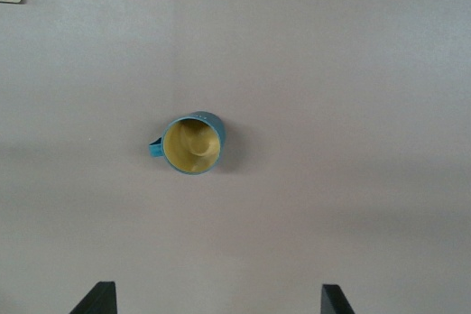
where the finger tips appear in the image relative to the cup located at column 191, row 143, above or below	Below
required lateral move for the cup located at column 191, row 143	Left
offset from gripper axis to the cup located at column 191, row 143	72 millimeters to the left; 47 millimeters up
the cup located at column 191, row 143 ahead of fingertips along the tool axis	417 millimeters
